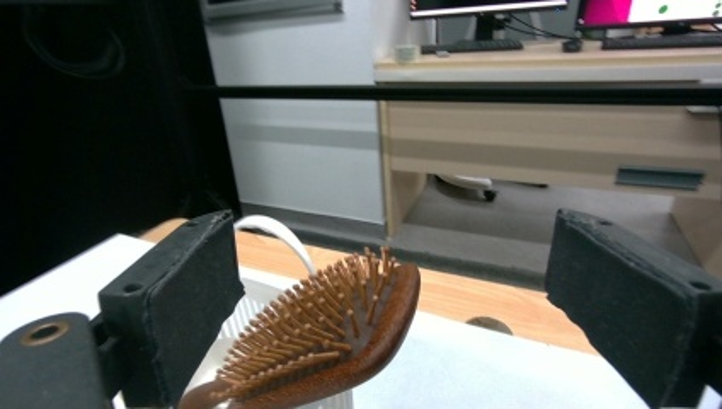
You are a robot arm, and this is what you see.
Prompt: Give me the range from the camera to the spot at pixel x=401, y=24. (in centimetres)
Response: 150.1 cm

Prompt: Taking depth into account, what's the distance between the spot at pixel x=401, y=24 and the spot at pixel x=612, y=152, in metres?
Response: 0.913 m

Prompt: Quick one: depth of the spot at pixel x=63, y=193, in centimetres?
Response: 125.2 cm

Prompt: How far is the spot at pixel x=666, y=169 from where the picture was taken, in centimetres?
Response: 111.8 cm

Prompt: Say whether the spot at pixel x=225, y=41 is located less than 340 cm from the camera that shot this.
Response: yes

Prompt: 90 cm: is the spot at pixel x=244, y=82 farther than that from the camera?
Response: yes

